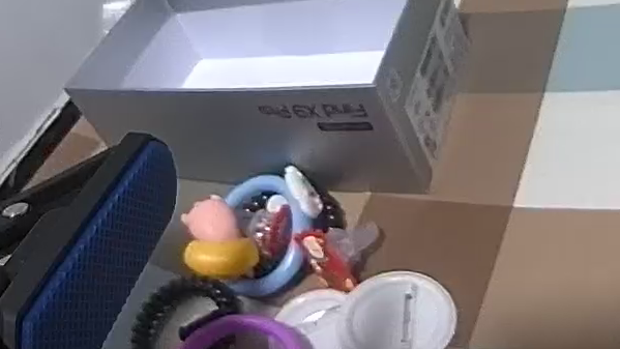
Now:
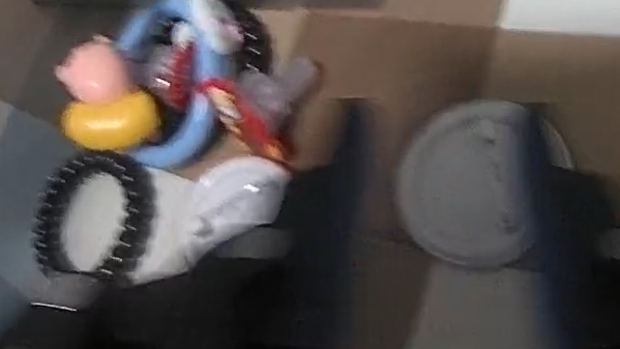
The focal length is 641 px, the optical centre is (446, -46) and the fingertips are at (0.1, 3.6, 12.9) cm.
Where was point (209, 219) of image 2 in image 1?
[294, 332]
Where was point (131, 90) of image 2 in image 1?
[238, 237]
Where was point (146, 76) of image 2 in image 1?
[248, 228]
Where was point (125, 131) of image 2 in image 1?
[230, 265]
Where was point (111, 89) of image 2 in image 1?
[222, 234]
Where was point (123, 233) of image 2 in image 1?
[214, 340]
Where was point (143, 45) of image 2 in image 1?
[242, 207]
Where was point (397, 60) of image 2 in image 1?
[439, 227]
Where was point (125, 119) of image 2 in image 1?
[231, 257]
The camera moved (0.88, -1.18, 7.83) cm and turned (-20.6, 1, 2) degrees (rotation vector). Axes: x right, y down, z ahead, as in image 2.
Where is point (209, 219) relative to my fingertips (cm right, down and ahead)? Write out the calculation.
Same point in image 1: (294, 332)
Lens distortion: too large to triangulate
Depth: about 15.8 cm
Right of the camera: about -6.6 cm
Down from the camera: about 7.3 cm
From the fingertips = (right, down, depth) - fingertips = (-6.6, 7.3, 15.8) - (0.1, 3.6, 12.9) = (-6.7, 3.7, 2.9) cm
If I closed now, would that point be between the fingertips? no
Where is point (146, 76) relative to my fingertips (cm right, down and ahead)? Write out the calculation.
Same point in image 1: (248, 228)
Lens distortion: large, but it mostly cancels out here
With the camera's turn undone = (248, 228) rotated by (20.6, -1, -2) degrees = (257, -11)
Disparity in x = 257 - 146 = 111 px
Pixels from centre = 257 - 446 = -189 px
Depth = (focal length * move right - pixels from centre * move ahead) / disparity = (641 * 0.88 - (-189) * 7.83) / 111 = (564.08 - (-1479.87)) / 111 = 2043.95 / 111 = 18.4 cm
Right of the camera: about -9.5 cm
Down from the camera: about 3.8 cm
From the fingertips = (right, down, depth) - fingertips = (-9.5, 3.8, 18.4) - (0.1, 3.6, 12.9) = (-9.6, 0.2, 5.5) cm
If I closed now, would that point be between the fingertips? no
